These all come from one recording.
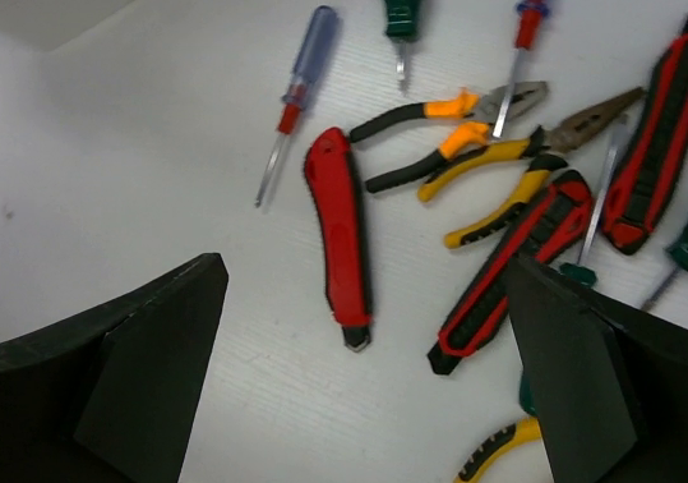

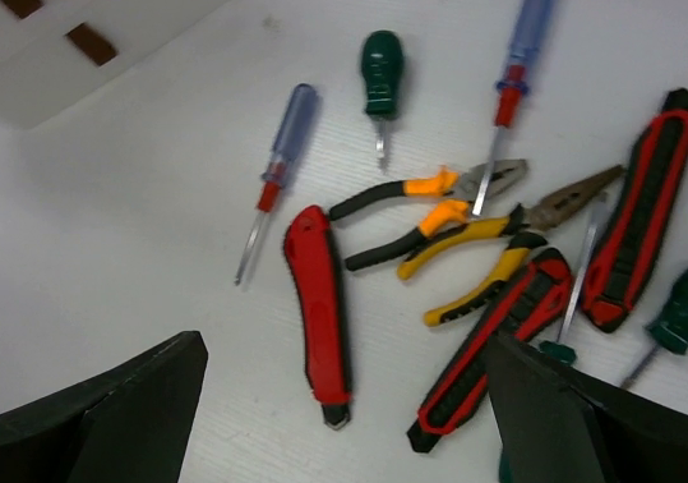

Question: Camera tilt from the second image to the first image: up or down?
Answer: down

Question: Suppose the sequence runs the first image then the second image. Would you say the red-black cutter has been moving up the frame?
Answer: no

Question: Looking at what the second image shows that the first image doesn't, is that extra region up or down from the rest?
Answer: up

